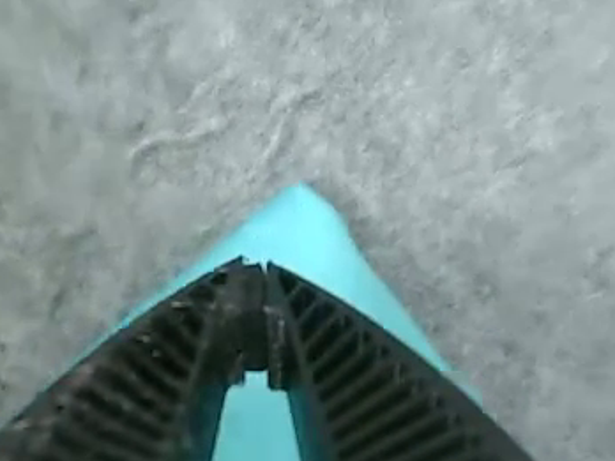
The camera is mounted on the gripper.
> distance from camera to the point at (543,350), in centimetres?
It's about 20.3cm away.
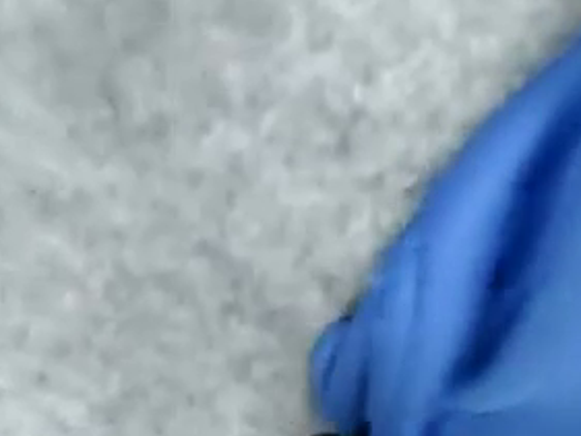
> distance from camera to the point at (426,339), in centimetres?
It's about 10.4cm away.
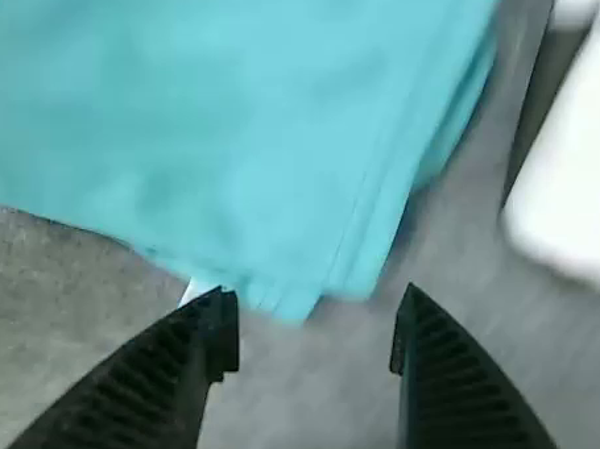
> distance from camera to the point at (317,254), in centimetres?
It's about 24.3cm away.
